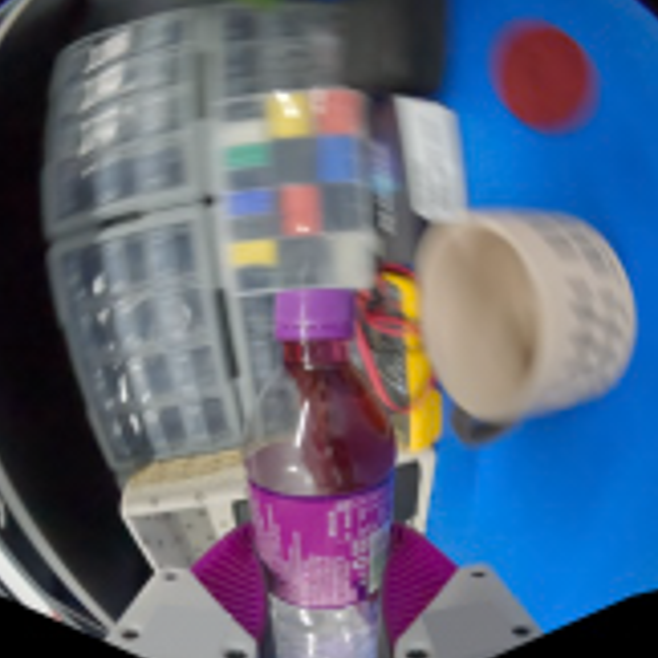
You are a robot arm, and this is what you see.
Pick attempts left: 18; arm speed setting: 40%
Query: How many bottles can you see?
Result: I can see one bottle.
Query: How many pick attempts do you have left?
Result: 18 pick attempts.
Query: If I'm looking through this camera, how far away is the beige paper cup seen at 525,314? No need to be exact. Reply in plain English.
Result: It's 20 cm away.
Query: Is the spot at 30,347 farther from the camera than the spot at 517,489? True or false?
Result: True.
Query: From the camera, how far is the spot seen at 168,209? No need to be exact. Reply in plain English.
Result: Approximately 32 cm.
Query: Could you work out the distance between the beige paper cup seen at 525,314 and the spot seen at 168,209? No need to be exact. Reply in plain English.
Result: Around 32 cm.
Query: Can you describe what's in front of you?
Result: A clear bottle with a purple cap and label is upright between my gripper's purple fingers. Behind it are clear compartment cases, a panel of coloured squares and a yellow device with red wires. To the right, a beige cup with dark markings lies on its side on a blue surface, with a dark red disc further up.
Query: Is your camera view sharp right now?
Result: No, much of the view is blurry, especially the things behind the bottle.
